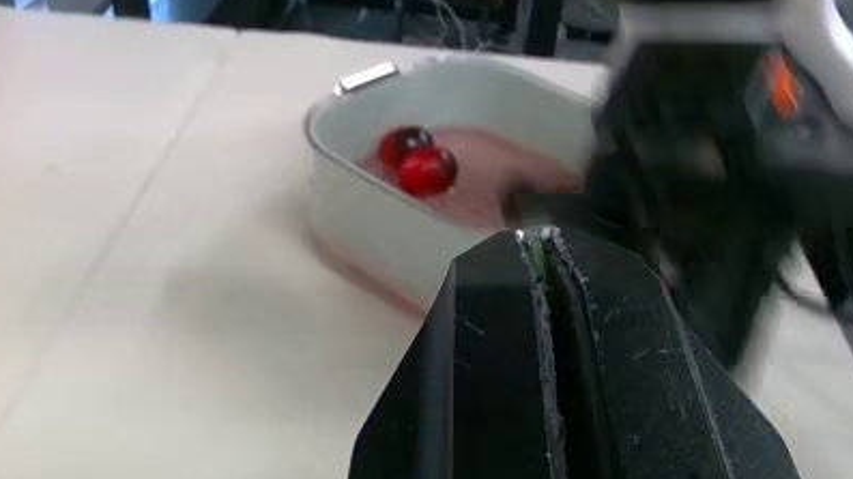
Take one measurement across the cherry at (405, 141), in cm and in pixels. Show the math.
Physical size: about 2.9 cm
Edges: (380, 158), (425, 129)
Size in pixels = sqrt((425 - 380)^2 + (158 - 129)^2) = 54 px
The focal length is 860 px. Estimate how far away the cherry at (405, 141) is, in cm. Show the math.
Depth = focal length * physical size / size in pixels = 860 * 2.9 / 54 = 46.2 cm
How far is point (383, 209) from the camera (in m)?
0.39
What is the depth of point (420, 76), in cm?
50.1
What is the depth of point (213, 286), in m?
0.42
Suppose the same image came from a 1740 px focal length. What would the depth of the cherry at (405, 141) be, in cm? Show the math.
Depth = focal length * physical size / size in pixels = 1740 * 2.9 / 54 = 93.4 cm
